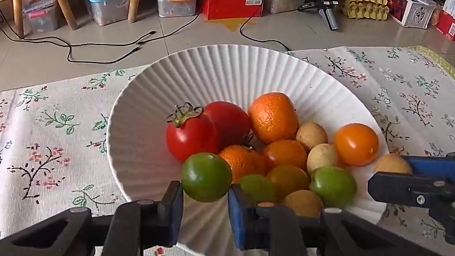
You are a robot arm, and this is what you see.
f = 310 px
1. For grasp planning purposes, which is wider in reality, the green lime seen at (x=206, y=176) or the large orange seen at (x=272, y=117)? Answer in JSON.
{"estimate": "large orange"}
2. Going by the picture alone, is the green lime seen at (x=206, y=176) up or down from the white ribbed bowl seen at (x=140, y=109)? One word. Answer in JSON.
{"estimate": "down"}
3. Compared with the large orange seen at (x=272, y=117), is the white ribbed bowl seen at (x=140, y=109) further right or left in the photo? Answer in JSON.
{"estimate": "left"}
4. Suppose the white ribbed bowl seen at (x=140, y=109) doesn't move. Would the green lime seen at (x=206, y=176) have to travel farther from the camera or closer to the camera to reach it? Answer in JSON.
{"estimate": "farther"}
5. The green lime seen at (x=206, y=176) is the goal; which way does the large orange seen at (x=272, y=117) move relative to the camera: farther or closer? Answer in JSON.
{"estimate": "closer"}
